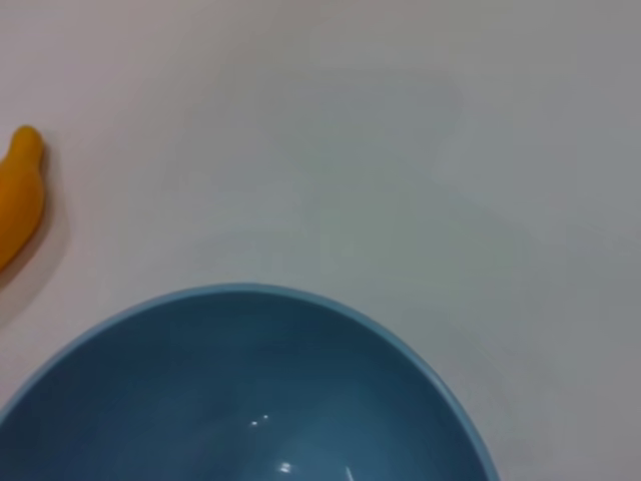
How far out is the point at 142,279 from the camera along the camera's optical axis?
0.26 meters

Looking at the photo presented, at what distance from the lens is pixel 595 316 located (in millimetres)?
234

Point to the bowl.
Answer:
(249, 401)

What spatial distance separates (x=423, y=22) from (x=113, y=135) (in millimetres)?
171

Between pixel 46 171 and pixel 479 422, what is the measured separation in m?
0.23

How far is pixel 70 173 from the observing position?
0.964 ft

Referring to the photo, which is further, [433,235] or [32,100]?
[32,100]

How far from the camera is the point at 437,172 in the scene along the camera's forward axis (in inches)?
10.79

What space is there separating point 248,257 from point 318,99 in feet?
0.30

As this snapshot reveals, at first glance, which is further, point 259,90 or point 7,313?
point 259,90

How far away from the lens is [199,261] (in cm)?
26.3

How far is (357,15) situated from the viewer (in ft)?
1.09

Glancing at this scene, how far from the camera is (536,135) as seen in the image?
11.00 inches

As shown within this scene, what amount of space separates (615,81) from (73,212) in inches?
10.31

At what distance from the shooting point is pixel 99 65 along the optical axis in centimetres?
33.0

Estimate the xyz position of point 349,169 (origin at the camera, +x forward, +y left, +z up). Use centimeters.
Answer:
(28.0, -1.0, 3.3)

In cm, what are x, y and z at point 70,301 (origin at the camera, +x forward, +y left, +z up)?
(26.0, 10.9, -2.5)
